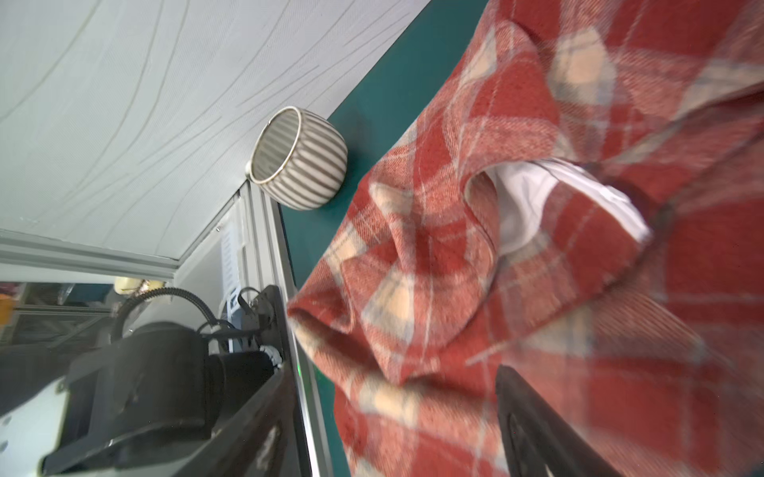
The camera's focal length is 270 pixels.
[request] If you faced the camera, which of your ears, right or left, would be farther from the skirt?
[reply] Right
[request] Which side of the image centre has room free of the skirt, left or right?
[reply] Left
